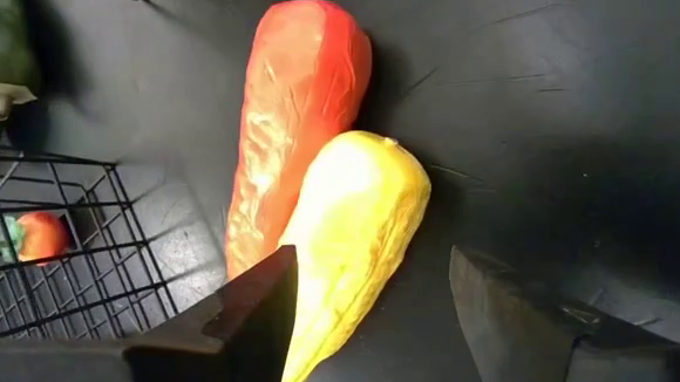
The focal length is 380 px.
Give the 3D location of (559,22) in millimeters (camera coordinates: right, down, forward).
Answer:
(65, -50, 111)

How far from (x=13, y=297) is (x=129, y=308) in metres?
0.146

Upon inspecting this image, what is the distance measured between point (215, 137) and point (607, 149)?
15.4 centimetres

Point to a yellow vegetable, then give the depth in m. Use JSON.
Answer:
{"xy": [349, 244], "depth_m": 0.112}

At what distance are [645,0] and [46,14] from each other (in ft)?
0.996

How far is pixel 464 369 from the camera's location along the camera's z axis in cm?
13.5

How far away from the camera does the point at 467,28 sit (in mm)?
123

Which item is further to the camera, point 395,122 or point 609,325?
point 395,122

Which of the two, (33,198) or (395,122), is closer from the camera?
(395,122)

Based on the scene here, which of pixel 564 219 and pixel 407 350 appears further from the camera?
pixel 407 350

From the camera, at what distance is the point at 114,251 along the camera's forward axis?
0.742 feet

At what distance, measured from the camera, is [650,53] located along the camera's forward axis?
10.3cm

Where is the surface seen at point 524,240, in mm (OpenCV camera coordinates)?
(59, 16, 121)

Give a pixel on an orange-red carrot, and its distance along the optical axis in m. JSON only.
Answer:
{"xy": [291, 121], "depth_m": 0.119}

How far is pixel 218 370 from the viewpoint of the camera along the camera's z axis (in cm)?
5.4

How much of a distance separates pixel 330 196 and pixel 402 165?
0.023m

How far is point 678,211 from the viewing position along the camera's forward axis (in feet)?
0.337

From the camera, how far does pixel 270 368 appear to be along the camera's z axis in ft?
0.256

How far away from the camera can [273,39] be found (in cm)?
11.3
